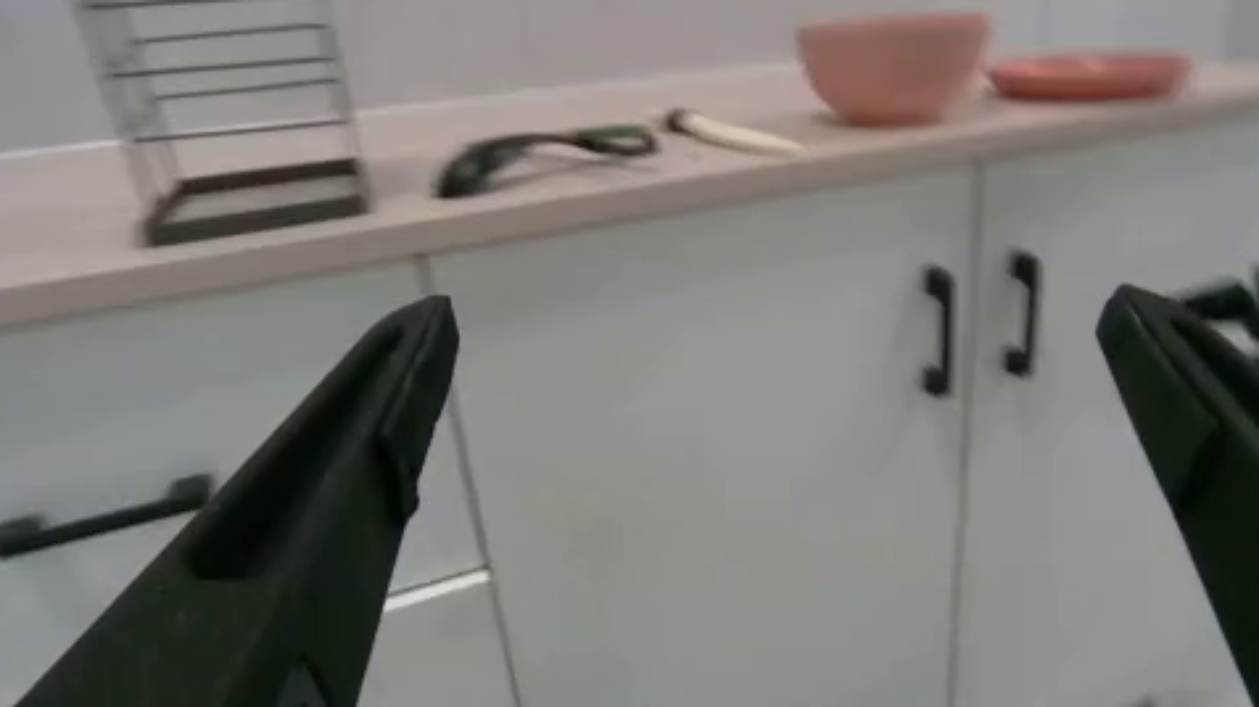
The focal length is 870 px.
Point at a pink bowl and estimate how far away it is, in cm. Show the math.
Position in the image: (888, 61)
Endpoints: (806, 69), (975, 69)
Size in the image = 975 - 806 = 169 px
True size ~ 12.8 cm
Distance from the camera = focal length * true size / size in the image = 870 * 12.8 / 169 = 65.9 cm
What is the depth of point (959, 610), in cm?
80.9
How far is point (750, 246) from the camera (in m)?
0.59
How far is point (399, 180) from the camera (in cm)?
61.9
